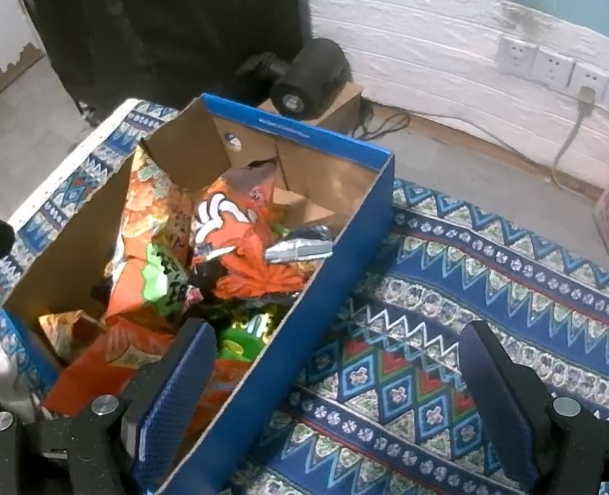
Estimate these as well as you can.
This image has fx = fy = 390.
How far back from the lens is the cloth seen at 525,307?
Answer: Around 32.9 centimetres.
Tell me the distance from the viewpoint to point 245,94.
Answer: Around 91.5 centimetres.
Can you measure point 553,118 to the cloth seen at 525,307?
Answer: Around 65.3 centimetres.
Is the distance from the camera to point 27,236 smaller than the distance from the camera to point 358,316?
Answer: No.
Point 553,118 is how far from the camera?
Answer: Around 73.9 centimetres.
What is the depth value of point 364,417?
Answer: Around 28.9 centimetres.
Does the camera see point 73,18 at a greater distance than point 257,487?
Answer: Yes.
